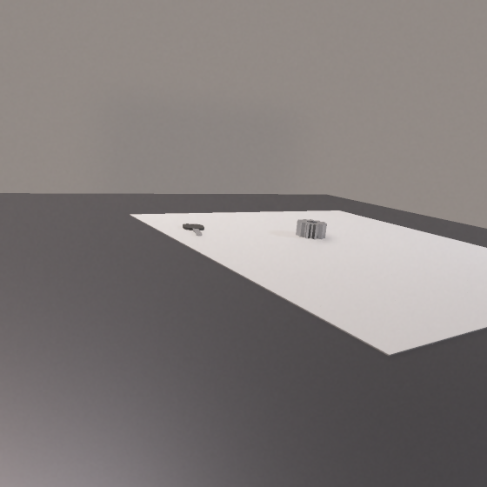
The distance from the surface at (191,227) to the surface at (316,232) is 6.0 in.
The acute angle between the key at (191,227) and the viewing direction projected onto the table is 16°.
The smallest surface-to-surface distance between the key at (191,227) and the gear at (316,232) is 4.6 in.
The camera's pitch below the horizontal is 13°.
